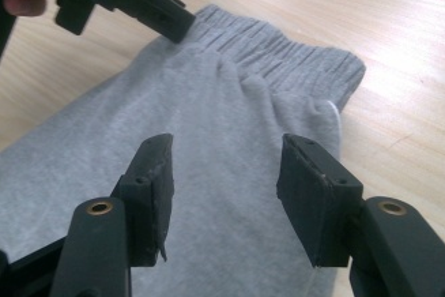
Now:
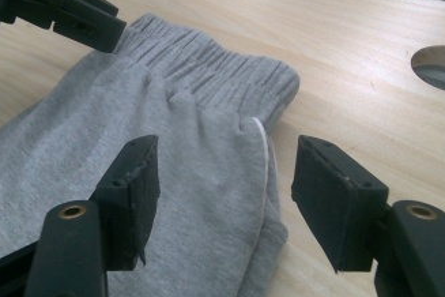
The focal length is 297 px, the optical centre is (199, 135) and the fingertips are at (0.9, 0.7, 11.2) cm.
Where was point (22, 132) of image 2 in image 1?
[101, 106]
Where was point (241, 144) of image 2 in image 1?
[318, 122]
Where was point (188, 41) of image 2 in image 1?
[256, 31]
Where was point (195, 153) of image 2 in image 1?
[274, 129]
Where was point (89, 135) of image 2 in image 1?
[163, 112]
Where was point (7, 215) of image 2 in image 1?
[95, 178]
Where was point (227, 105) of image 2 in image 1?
[299, 89]
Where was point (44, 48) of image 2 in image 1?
[100, 34]
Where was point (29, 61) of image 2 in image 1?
[86, 45]
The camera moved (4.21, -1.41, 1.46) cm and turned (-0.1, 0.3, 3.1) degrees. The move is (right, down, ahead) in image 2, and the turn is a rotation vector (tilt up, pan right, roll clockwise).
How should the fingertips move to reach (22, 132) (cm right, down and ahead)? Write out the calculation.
Match in image 1: (101, 106)
Lens distortion: small
With the camera's turn undone = (101, 106) rotated by (0.1, -0.3, -3.1) degrees = (98, 111)
Parallax in x = 98 - 22 = 76 px
Pixels from centre = 98 - 199 = -101 px
Depth = (focal length * move right - pixels from centre * move ahead) / parallax = (297 * 4.21 - (-101) * 1.46) / 76 = (1250.37 - (-147.46)) / 76 = 1397.83 / 76 = 18.4 cm
Right of the camera = (x - centre x) * depth / focal length = (22 - 199) * 18.4 / 297 = -11.0 cm
Down from the camera = (y - centre y) * depth / focal length = (132 - 135) * 18.4 / 297 = -0.2 cm
From the fingertips = (right, down, depth) - fingertips = (-11.0, -0.2, 18.4) - (0.9, 0.7, 11.2) = (-11.9, -0.9, 7.2) cm
Between the fingers? no
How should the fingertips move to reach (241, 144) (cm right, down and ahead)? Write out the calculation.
Match in image 1: (318, 122)
Lens distortion: small
With the camera's turn undone = (318, 122) rotated by (0.1, -0.3, -3.1) degrees = (315, 115)
Parallax in x = 315 - 241 = 74 px
Pixels from centre = 315 - 199 = 116 px
Depth = (focal length * move right - pixels from centre * move ahead) / parallax = (297 * 4.21 - 116 * 1.46) / 74 = (1250.37 - 169.36) / 74 = 1081.01 / 74 = 14.6 cm
Right of the camera = (x - centre x) * depth / focal length = (241 - 199) * 14.6 / 297 = 2.1 cm
Down from the camera = (y - centre y) * depth / focal length = (144 - 135) * 14.6 / 297 = 0.4 cm
From the fingertips = (right, down, depth) - fingertips = (2.1, 0.4, 14.6) - (0.9, 0.7, 11.2) = (1.2, -0.3, 3.4) cm
Between the fingers? no
